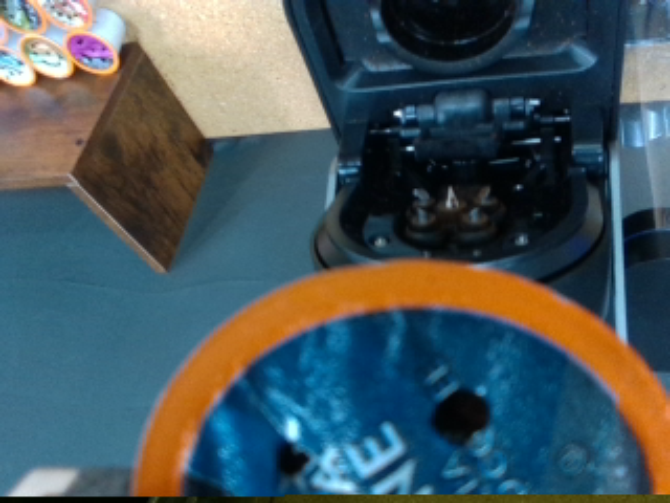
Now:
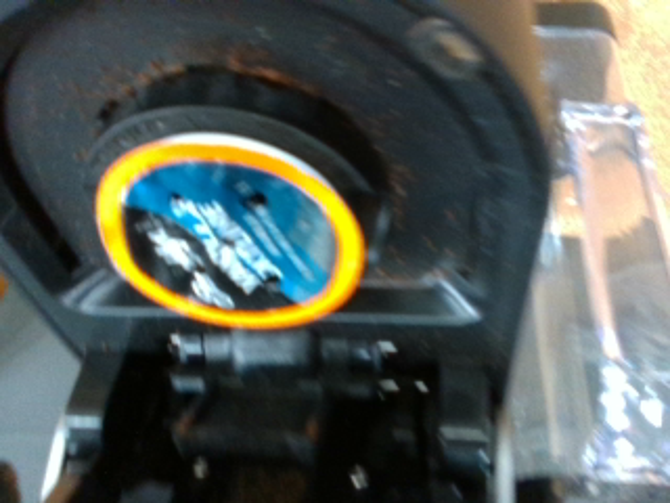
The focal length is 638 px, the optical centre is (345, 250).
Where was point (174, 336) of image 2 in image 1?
[397, 112]
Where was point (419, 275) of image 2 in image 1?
[555, 46]
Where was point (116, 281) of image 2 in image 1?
[364, 72]
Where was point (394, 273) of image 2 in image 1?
[539, 45]
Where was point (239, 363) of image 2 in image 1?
[440, 118]
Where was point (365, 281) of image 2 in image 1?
[519, 54]
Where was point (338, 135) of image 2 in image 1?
out of view
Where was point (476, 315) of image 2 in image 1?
[592, 60]
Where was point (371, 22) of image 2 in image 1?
out of view
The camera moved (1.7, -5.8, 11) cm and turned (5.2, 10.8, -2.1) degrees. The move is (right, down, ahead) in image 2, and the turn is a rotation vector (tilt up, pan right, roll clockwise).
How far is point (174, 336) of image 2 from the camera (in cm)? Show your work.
Match in image 1: (397, 112)
Lens distortion: small
Corrected for the turn = (397, 112) rotated by (-5.2, -10.8, 2.1) degrees = (280, 171)
Parallax in y = 171 - 336 = -165 px
Pixels from centre = 171 - 250 = -79 px
Depth = (focal length × move down - pixels from centre × move ahead) / parallax = (638 × (-5.8) - (-79) × 11) / (-165) = (-3700.4 - (-869)) / (-165) = -2831.4 / (-165) = 17.2 cm
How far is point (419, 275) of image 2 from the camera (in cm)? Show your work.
Match in image 1: (555, 46)
Lens distortion: small
Corrected for the turn = (555, 46) rotated by (-5.2, -10.8, 2.1) degrees = (430, 121)
Parallax in y = 121 - 275 = -154 px
Pixels from centre = 121 - 250 = -129 px
Depth = (focal length × move down - pixels from centre × move ahead) / parallax = (638 × (-5.8) - (-129) × 11) / (-154) = (-3700.4 - (-1419)) / (-154) = -2281.4 / (-154) = 14.8 cm
